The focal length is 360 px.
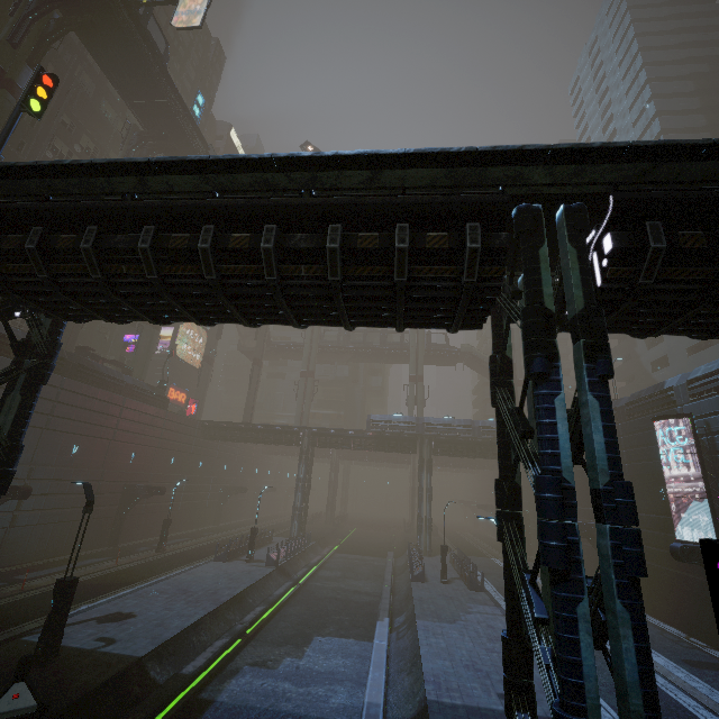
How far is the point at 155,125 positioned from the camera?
116 ft

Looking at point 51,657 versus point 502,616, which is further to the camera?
point 502,616

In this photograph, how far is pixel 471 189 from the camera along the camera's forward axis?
7234mm

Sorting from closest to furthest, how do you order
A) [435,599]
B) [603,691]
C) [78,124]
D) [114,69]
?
[603,691], [435,599], [114,69], [78,124]

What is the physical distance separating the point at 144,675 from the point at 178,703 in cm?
175

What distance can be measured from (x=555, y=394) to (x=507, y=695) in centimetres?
592

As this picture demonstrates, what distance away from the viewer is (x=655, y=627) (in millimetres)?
20312

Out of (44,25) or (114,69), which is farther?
(114,69)

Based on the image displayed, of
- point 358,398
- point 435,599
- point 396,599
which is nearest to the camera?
point 435,599

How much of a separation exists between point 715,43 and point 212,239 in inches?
2984

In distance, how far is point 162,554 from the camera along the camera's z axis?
28.6m

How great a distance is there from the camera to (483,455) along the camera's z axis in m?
39.0

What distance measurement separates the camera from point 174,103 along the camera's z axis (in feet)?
110

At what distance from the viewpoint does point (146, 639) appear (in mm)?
14109

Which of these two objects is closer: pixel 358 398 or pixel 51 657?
pixel 51 657

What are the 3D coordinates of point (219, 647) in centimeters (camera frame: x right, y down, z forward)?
(-573, 1180, 1473)

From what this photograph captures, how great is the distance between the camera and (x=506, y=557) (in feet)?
25.1

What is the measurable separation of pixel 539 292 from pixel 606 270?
129cm

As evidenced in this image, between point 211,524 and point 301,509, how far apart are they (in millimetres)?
15577

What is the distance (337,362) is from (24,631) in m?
54.5

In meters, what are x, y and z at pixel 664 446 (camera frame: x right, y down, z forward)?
(17.88, 5.10, 21.08)

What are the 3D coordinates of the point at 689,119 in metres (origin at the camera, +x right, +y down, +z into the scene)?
(39.93, -29.04, 43.53)

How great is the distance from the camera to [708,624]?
1836 cm
